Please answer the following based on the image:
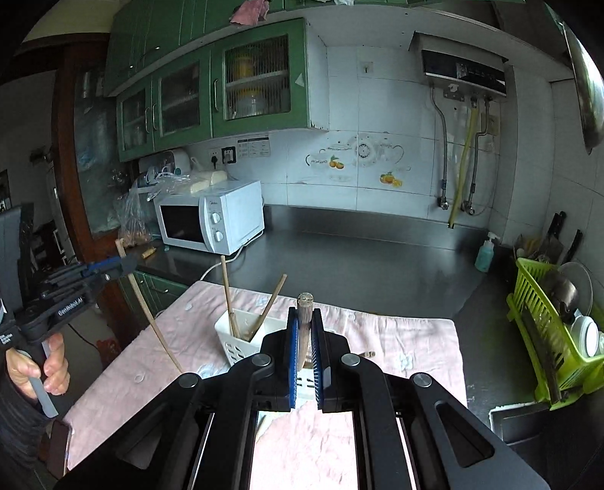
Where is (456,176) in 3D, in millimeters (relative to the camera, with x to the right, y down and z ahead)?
(663, -304, 822)

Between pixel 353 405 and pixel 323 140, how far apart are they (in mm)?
1034

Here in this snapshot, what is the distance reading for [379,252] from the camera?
930 mm

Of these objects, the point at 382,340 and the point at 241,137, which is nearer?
the point at 382,340

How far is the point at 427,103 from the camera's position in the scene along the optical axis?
0.738m

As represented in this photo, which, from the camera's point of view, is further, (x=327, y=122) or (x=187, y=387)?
(x=327, y=122)

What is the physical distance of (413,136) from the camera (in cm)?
82.6

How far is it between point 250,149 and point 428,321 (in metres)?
1.039

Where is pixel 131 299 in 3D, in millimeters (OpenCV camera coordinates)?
(-992, 302, 1068)

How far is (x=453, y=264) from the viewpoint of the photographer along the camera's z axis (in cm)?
82.0

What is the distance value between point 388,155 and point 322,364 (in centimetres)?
99.2

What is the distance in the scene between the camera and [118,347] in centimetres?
114.6

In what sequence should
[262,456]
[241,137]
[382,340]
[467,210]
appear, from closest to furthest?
[262,456], [382,340], [467,210], [241,137]

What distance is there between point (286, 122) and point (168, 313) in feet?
2.231

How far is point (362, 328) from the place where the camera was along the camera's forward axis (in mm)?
528

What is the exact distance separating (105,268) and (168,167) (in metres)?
1.103

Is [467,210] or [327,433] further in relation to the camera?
[467,210]

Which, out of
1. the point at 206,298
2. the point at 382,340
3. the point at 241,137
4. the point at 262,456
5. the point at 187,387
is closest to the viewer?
the point at 187,387

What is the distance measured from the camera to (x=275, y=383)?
68 mm

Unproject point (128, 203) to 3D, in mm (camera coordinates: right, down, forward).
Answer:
(-960, -242, 1029)

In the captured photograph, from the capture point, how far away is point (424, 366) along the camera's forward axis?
0.405m

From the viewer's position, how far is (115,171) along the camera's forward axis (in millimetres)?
1094

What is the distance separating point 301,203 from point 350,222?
0.813 ft
